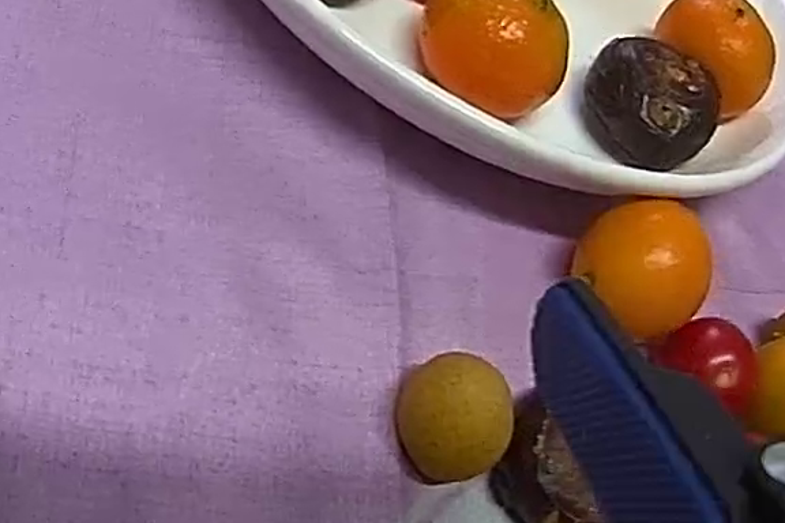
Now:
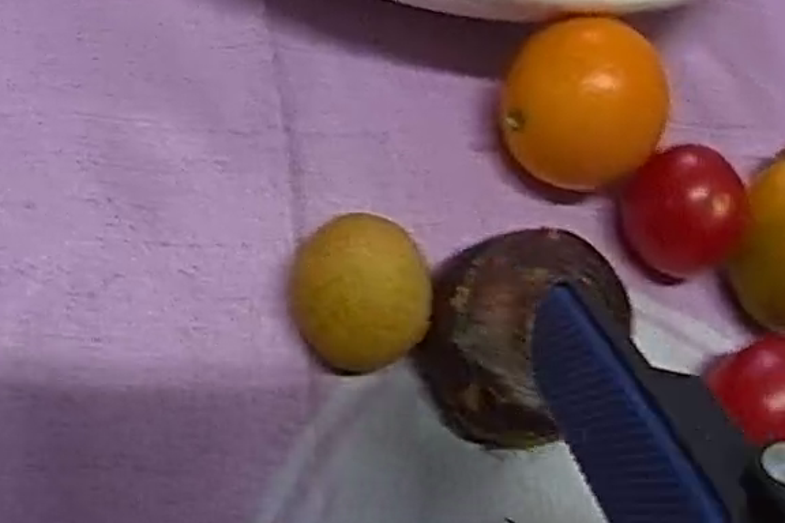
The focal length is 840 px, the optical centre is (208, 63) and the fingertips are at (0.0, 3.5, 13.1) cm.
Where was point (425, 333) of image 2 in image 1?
[506, 453]
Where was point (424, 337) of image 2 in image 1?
[504, 456]
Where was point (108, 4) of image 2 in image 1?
[250, 137]
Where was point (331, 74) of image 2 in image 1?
[436, 223]
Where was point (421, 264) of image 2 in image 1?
[507, 397]
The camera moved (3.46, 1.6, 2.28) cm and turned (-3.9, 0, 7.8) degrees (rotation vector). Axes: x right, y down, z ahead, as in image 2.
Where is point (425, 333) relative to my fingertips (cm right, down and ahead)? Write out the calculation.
Same point in image 1: (506, 453)
Lens distortion: too large to triangulate
Depth: about 14.4 cm
Right of the camera: about 4.0 cm
Down from the camera: about 4.9 cm
Offset = (right, down, depth) - fingertips = (4.0, 4.9, 14.4) - (0.0, 3.5, 13.1) = (4.0, 1.4, 1.3) cm
If I closed now, would that point be between the fingertips? maybe
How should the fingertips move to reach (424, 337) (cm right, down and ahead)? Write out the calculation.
Same point in image 1: (504, 456)
Lens distortion: too large to triangulate
Depth: about 14.5 cm
Right of the camera: about 4.0 cm
Down from the camera: about 5.0 cm
Offset = (right, down, depth) - fingertips = (4.0, 5.0, 14.5) - (0.0, 3.5, 13.1) = (4.0, 1.5, 1.4) cm
If I closed now, would that point be between the fingertips? no
